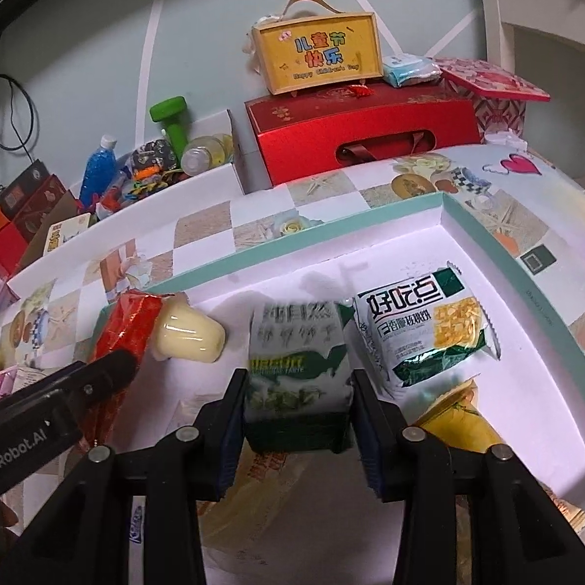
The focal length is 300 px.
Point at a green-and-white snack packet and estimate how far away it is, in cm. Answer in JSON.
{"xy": [300, 391], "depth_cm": 10.0}
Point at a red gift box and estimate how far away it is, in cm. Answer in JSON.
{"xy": [316, 130], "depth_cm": 34.0}
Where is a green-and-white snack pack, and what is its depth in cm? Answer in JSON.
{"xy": [426, 324], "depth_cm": 14.1}
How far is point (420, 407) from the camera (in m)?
0.14
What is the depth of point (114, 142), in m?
0.43
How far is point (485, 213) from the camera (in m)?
0.21
